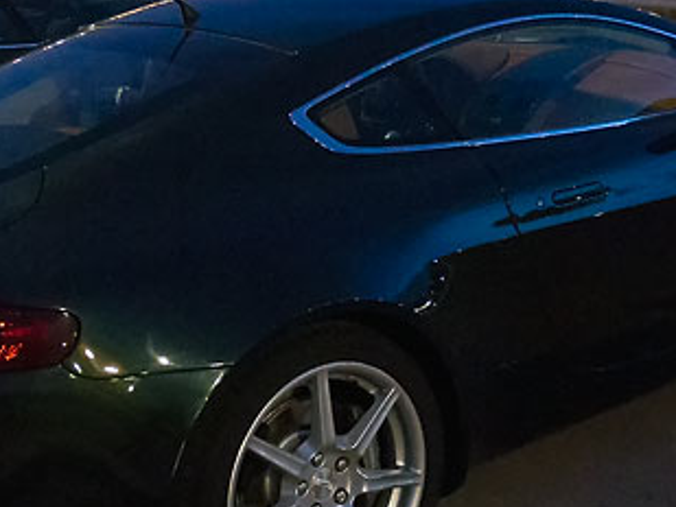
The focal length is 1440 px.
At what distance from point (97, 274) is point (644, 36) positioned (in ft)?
7.15

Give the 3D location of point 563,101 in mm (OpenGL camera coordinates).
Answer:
(688, 465, -4399)

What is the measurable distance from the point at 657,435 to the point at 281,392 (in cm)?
169

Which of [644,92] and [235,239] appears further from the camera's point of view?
[644,92]

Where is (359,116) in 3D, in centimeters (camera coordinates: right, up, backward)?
(6, 36, -374)

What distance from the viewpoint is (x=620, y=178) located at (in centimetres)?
408

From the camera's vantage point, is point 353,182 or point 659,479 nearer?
point 353,182

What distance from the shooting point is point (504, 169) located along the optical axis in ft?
12.6

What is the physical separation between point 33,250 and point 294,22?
126 cm

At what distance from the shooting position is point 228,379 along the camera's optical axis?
3.18 m

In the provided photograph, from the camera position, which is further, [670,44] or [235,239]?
[670,44]

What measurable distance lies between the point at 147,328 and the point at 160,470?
31 cm

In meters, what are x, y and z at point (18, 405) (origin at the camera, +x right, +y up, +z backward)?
(-0.67, -0.32, -3.04)

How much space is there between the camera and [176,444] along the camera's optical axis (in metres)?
3.14

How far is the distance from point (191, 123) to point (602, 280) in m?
1.25

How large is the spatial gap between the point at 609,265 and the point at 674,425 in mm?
836

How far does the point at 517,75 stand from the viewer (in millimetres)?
4609

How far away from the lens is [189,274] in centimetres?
320

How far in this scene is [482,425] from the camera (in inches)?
150

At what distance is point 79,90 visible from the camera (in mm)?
4031

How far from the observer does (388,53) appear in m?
3.91
